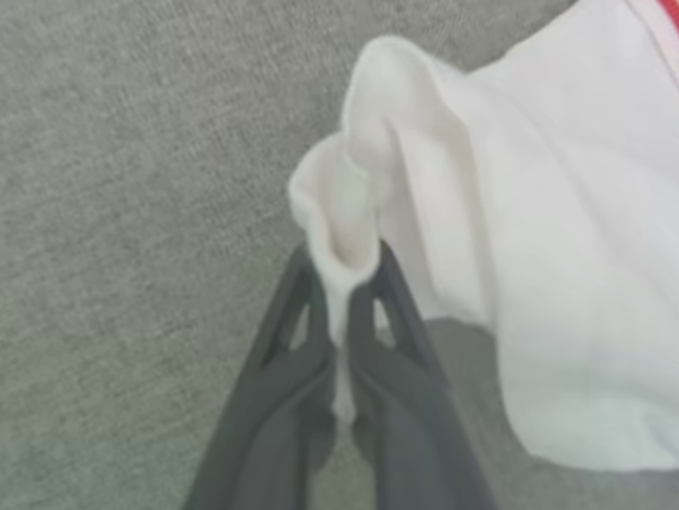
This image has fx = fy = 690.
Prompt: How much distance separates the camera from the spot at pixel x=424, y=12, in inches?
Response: 5.9in

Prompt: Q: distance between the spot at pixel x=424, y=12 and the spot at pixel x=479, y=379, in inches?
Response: 3.1in

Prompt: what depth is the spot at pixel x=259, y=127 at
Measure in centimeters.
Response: 14.3cm

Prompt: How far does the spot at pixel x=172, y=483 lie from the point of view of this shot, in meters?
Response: 0.133m

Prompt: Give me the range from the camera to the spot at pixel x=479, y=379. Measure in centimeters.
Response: 13.6cm

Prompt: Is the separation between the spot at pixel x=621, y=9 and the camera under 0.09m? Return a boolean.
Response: false

